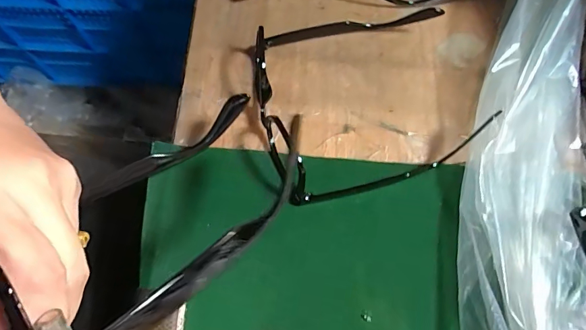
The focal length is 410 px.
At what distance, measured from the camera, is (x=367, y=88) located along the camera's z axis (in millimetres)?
335

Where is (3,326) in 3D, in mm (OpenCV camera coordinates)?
(-112, 62, 155)

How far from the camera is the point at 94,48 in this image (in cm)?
71.4

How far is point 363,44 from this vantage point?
0.35 metres

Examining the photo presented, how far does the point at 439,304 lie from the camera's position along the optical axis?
10.76 inches

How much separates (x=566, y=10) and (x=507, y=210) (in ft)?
0.49

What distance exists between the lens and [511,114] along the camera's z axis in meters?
0.29

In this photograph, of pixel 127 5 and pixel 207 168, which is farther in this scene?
pixel 127 5

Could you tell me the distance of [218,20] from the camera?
0.36 metres

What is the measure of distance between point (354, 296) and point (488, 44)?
252 mm

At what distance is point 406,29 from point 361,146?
0.12m

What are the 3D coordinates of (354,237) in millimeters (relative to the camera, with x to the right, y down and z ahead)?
(44, 51, 289)

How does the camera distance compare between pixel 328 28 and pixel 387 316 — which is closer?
pixel 387 316

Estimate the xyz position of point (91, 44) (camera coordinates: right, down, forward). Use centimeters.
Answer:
(-35.1, -20.9, 70.4)

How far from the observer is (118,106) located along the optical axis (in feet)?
2.72

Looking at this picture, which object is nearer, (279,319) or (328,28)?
(279,319)

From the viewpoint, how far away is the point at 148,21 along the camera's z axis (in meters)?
0.65

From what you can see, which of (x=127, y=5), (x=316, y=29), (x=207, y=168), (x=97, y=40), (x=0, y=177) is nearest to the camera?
(x=0, y=177)

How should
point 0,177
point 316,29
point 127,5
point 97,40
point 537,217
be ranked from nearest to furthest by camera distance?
point 0,177, point 537,217, point 316,29, point 127,5, point 97,40

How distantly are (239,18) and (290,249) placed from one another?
0.21m

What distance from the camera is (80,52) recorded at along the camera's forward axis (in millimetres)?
719

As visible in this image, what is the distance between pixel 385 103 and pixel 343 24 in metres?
0.08

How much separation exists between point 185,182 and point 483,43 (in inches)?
11.16
